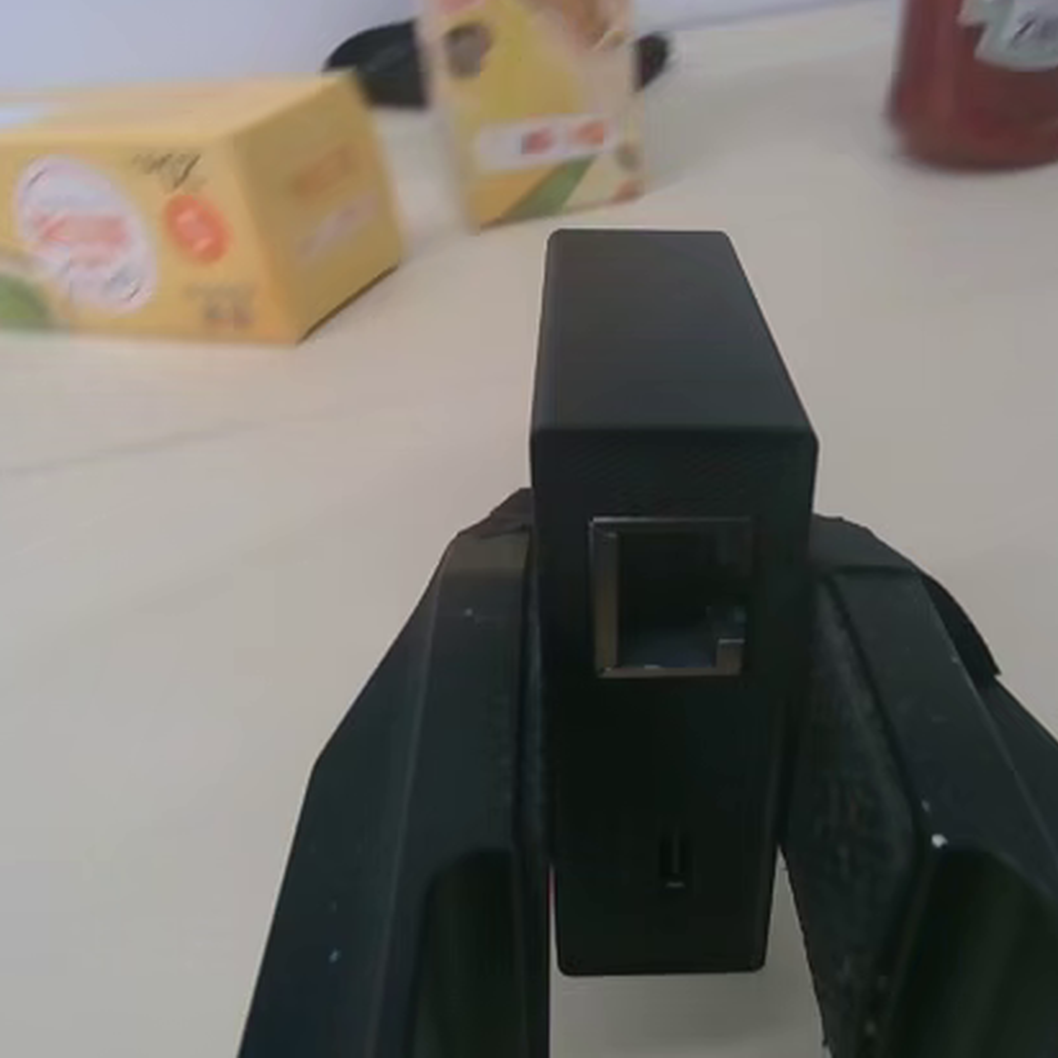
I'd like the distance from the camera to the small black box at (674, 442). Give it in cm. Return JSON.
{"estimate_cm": 6.9}
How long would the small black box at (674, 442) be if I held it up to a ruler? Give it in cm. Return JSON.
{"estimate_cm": 7.4}
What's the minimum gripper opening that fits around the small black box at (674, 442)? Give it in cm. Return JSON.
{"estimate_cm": 1.9}
